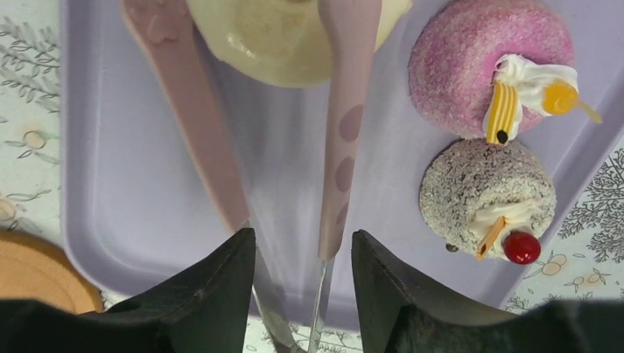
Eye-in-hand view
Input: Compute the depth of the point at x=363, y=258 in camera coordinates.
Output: Roughly 118 mm.
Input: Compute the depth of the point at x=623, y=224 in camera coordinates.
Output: Roughly 203 mm.
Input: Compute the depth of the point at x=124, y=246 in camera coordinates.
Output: Roughly 179 mm.
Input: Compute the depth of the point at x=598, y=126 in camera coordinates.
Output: Roughly 169 mm.
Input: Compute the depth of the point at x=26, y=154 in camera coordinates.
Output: Roughly 157 mm.
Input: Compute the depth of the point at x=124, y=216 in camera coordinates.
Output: Roughly 172 mm.
